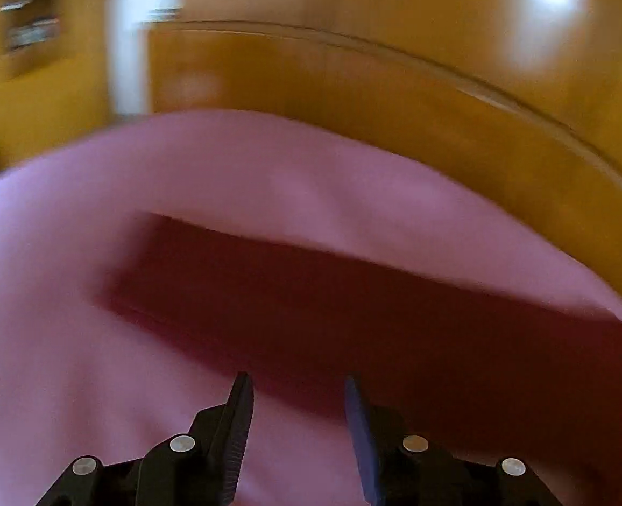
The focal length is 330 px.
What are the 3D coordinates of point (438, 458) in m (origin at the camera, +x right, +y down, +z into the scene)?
(0.031, 0.048, 0.064)

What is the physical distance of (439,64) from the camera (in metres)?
0.358

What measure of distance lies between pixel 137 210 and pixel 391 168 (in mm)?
263

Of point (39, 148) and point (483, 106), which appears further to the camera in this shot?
point (39, 148)

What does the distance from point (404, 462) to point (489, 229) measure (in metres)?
0.301

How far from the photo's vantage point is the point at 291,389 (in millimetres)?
164

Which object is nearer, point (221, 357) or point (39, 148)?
point (221, 357)

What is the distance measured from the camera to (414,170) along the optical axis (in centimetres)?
36.4

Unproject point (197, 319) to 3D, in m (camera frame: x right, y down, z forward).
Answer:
(-0.067, 0.038, 0.184)

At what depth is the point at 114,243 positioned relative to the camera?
217 millimetres

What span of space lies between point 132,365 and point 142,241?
10.0 cm

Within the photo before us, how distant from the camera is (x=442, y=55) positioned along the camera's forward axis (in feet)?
1.144

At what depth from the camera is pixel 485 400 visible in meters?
0.172

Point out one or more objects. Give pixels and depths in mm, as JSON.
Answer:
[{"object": "pink bed", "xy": [139, 182], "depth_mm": 274}]

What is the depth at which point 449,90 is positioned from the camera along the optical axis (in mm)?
371

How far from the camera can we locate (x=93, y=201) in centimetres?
24.7

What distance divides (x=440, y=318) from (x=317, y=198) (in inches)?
5.71

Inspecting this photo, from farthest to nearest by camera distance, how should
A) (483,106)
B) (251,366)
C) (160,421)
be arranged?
(483,106)
(251,366)
(160,421)
